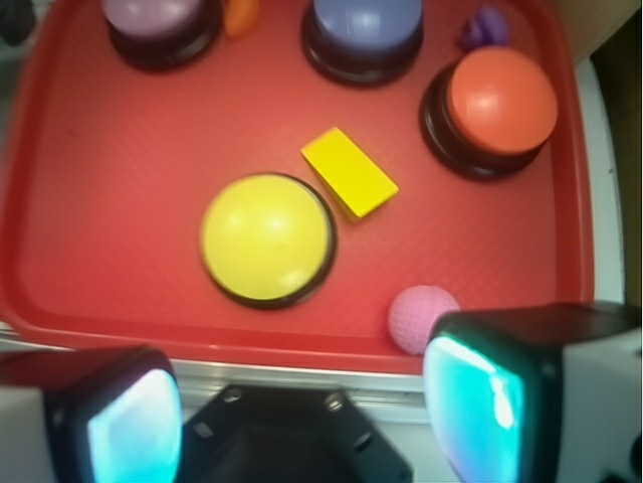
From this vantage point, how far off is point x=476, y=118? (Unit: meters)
0.201
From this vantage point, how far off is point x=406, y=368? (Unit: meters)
0.200
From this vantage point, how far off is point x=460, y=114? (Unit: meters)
0.203
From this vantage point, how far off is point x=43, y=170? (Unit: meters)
0.227
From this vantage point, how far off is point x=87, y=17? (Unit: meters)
0.245
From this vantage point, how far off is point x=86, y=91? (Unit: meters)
0.236
